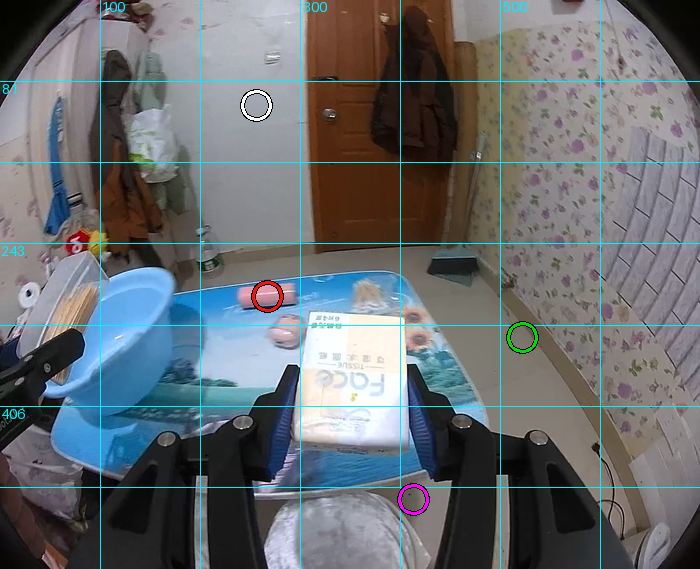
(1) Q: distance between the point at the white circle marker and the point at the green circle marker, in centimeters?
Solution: 184.6 centimetres
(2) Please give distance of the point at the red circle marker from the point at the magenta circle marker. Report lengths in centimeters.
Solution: 66.5 centimetres
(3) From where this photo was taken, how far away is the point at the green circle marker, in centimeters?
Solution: 107.8 centimetres
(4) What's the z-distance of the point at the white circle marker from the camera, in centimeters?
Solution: 113.5 centimetres
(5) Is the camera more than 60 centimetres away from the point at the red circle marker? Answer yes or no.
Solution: no
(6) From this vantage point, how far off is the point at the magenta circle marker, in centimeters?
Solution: 58.1 centimetres
